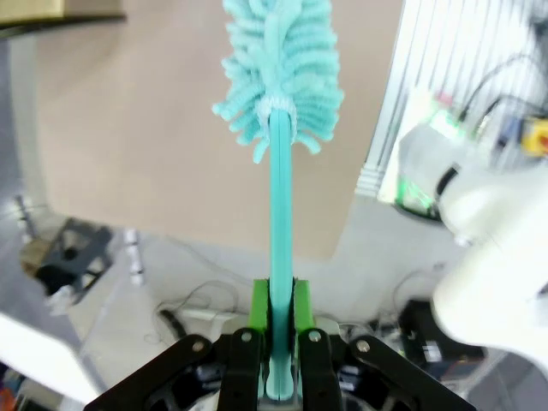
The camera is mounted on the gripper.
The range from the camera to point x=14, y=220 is 171 cm.
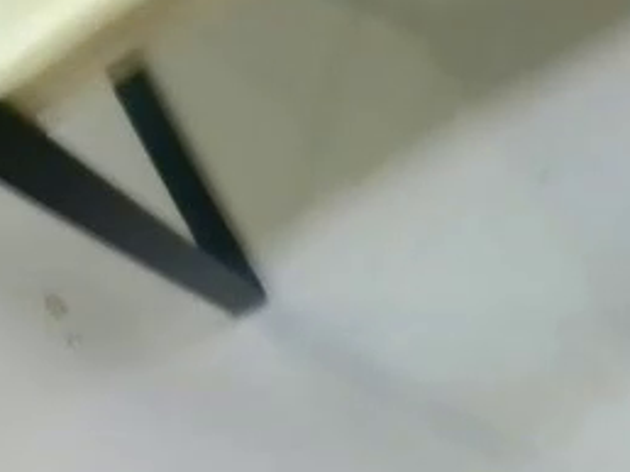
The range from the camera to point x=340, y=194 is 27 cm.
